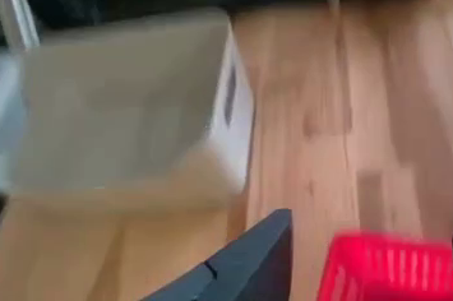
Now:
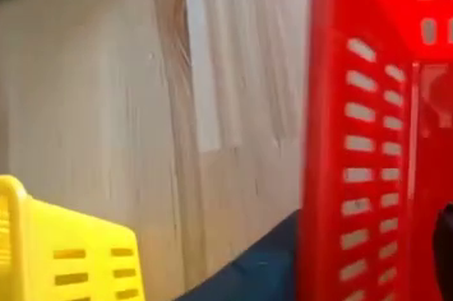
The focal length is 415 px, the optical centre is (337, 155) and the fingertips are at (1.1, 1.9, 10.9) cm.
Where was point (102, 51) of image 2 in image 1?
[189, 255]
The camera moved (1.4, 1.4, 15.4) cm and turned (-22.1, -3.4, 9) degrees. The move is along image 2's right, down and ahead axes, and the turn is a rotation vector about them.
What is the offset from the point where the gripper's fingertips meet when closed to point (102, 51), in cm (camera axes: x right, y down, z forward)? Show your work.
Match in image 1: (189, 255)
Lens distortion: small
With the camera's turn undone = (189, 255) rotated by (22.1, 3.4, -9) degrees = (224, 112)
Shift in x = 224 − 102 = 122 px
Pixels from centre = 224 − 337 = -113 px
Depth = (focal length × move right − pixels from centre × move ahead) ÷ shift = (415 × 1.4 − (-113) × 15.4) ÷ 122 = (581 − (-1740.2)) ÷ 122 = 2321.2 ÷ 122 = 19.0 cm
Right of the camera = (x − centre x) × depth ÷ focal length = (102 − 337) × 19.0 ÷ 415 = -10.8 cm
Down from the camera = (y − centre y) × depth ÷ focal length = (51 − 155) × 19.0 ÷ 415 = -4.8 cm
From the fingertips = (right, down, depth) − fingertips = (-10.8, -4.8, 19.0) − (1.1, 1.9, 10.9) = (-11.9, -6.7, 8.1) cm
Between the fingers? no
